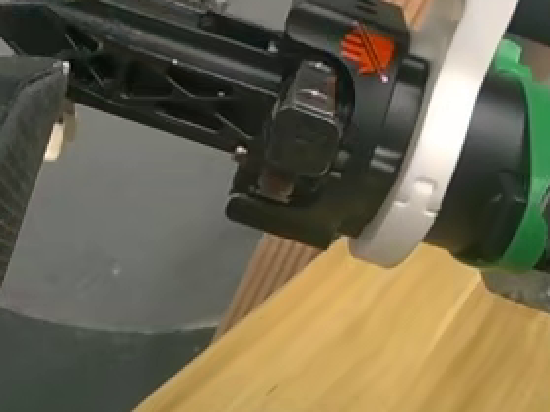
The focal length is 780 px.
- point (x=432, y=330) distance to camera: 488 millimetres.
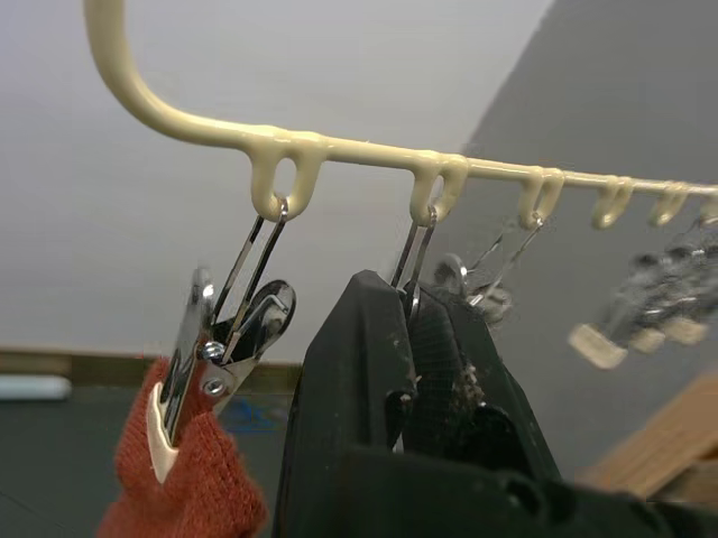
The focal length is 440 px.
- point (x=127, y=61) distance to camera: 74 millimetres.
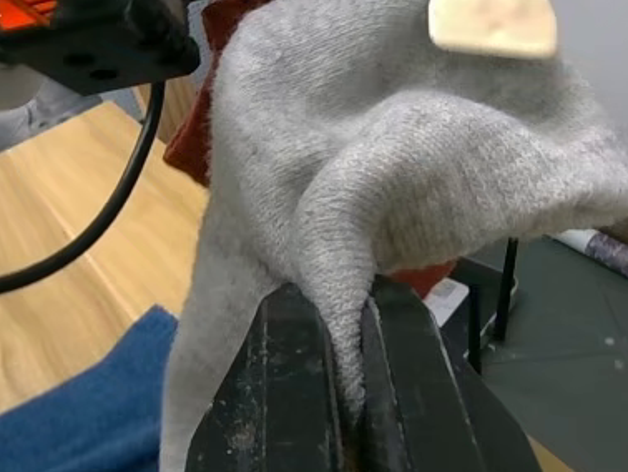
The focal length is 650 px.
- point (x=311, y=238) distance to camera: 89 millimetres.
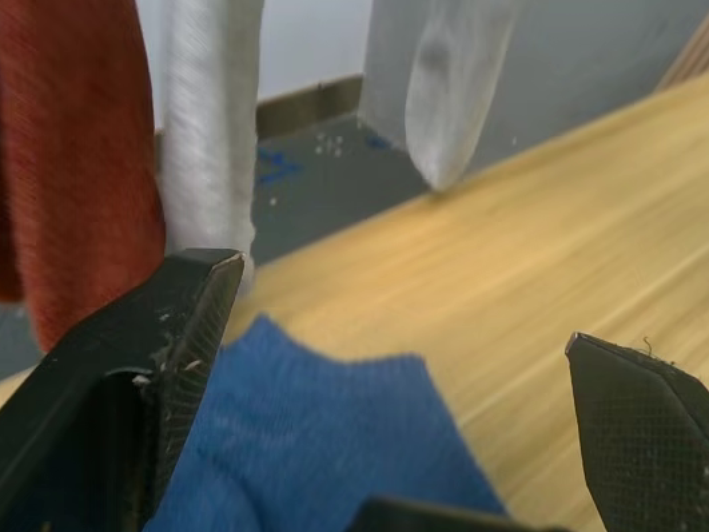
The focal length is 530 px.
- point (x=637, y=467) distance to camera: 77 millimetres.
